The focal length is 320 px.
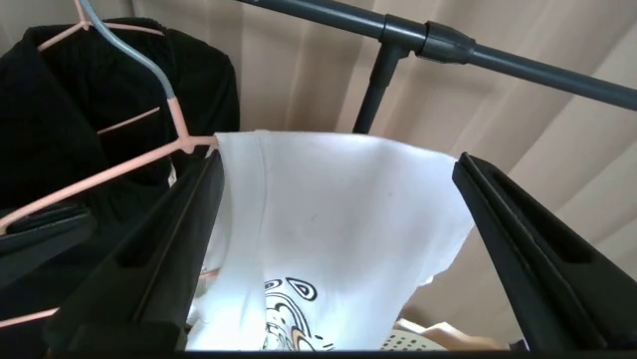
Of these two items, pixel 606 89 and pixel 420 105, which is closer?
pixel 606 89

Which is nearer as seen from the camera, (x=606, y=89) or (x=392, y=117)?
(x=606, y=89)

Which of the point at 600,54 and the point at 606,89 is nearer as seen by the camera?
the point at 606,89

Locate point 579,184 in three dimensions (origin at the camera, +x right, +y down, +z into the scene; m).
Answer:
(0.549, 0.007, 0.664)

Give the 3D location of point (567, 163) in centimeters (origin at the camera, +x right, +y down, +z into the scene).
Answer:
(49.9, -3.7, 63.3)

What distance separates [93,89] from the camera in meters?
0.404

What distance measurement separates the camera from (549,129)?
1.933 ft

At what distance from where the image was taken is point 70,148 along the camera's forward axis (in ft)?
1.236

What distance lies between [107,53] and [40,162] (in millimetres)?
153

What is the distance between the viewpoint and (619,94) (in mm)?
342

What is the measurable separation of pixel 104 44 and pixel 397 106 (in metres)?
0.477

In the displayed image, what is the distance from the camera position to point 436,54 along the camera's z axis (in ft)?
1.000

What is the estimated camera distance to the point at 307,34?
0.550 metres

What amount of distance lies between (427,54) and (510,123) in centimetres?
39.0

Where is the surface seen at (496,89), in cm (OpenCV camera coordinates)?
(31.3, -16.2, 55.8)

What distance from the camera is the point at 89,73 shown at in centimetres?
39.1

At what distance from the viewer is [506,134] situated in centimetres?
61.7

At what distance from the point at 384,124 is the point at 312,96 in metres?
0.158

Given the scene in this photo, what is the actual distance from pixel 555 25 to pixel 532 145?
0.224 metres

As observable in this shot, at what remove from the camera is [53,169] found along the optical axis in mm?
375

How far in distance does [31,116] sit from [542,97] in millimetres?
737
